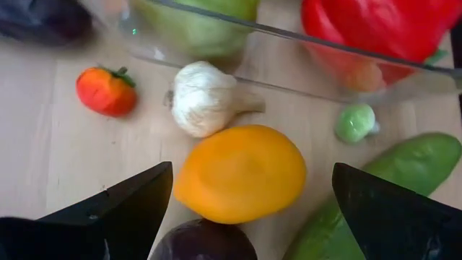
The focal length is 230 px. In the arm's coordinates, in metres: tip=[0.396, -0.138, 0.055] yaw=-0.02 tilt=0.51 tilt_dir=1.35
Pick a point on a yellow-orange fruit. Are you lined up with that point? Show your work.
Yellow-orange fruit: at (242, 173)
Going straight down, the gripper lands at: (251, 173)
Error right in the image ≈ -0.005 m
Error up in the image ≈ 0.000 m
Image right, in the arm's axes = (cos(yaw), sin(yaw)) = (cos(-0.02), sin(-0.02)) = (1.000, -0.020)
Image up, in the arm's axes = (-sin(yaw), cos(yaw)) = (0.020, 1.000)
Move = error right · image right + error up · image up = -0.005 · (1.000, -0.020) + 0.000 · (0.020, 1.000) = (-0.005, 0.000) m
New position = tip + move = (0.396, -0.138) + (-0.005, 0.000) = (0.391, -0.138) m
Length of the move = √((-0.005)² + 0.000²) = 0.005 m
Lined up (within 0.02 m)? 0.005 < 0.02, so yes
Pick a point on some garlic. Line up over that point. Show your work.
Garlic: at (206, 98)
Going straight down, the gripper lands at: (251, 173)
Error right in the image ≈ -0.024 m
Error up in the image ≈ 0.041 m
Image right, in the arm's axes = (cos(yaw), sin(yaw)) = (cos(-0.02), sin(-0.02)) = (1.000, -0.020)
Image up, in the arm's axes = (-sin(yaw), cos(yaw)) = (0.020, 1.000)
Move = error right · image right + error up · image up = -0.024 · (1.000, -0.020) + 0.041 · (0.020, 1.000) = (-0.023, 0.041) m
New position = tip + move = (0.396, -0.138) + (-0.023, 0.041) = (0.373, -0.097) m
Length of the move = √((-0.023)² + 0.041²) = 0.047 m
Lined up before the move (within 0.02 m)? 0.047 ≥ 0.02, so no
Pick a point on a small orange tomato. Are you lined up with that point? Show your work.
Small orange tomato: at (107, 90)
Going straight down, the gripper lands at: (251, 173)
Error right in the image ≈ -0.082 m
Error up in the image ≈ 0.048 m
Image right, in the arm's axes = (cos(yaw), sin(yaw)) = (cos(-0.02), sin(-0.02)) = (1.000, -0.020)
Image up, in the arm's axes = (-sin(yaw), cos(yaw)) = (0.020, 1.000)
Move = error right · image right + error up · image up = -0.082 · (1.000, -0.020) + 0.048 · (0.020, 1.000) = (-0.081, 0.050) m
New position = tip + move = (0.396, -0.138) + (-0.081, 0.050) = (0.315, -0.088) m
Length of the move = √((-0.081)² + 0.050²) = 0.095 m
Lined up (within 0.02 m)? 0.095 ≥ 0.02, so no
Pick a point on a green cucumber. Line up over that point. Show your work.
Green cucumber: at (414, 165)
Going straight down, the gripper lands at: (251, 173)
Error right in the image ≈ 0.106 m
Error up in the image ≈ 0.004 m
Image right, in the arm's axes = (cos(yaw), sin(yaw)) = (cos(-0.02), sin(-0.02)) = (1.000, -0.020)
Image up, in the arm's axes = (-sin(yaw), cos(yaw)) = (0.020, 1.000)
Move = error right · image right + error up · image up = 0.106 · (1.000, -0.020) + 0.004 · (0.020, 1.000) = (0.106, 0.002) m
New position = tip + move = (0.396, -0.138) + (0.106, 0.002) = (0.502, -0.136) m
Length of the move = √(0.106² + 0.002²) = 0.106 m
Lined up before the move (within 0.02 m)? 0.106 ≥ 0.02, so no
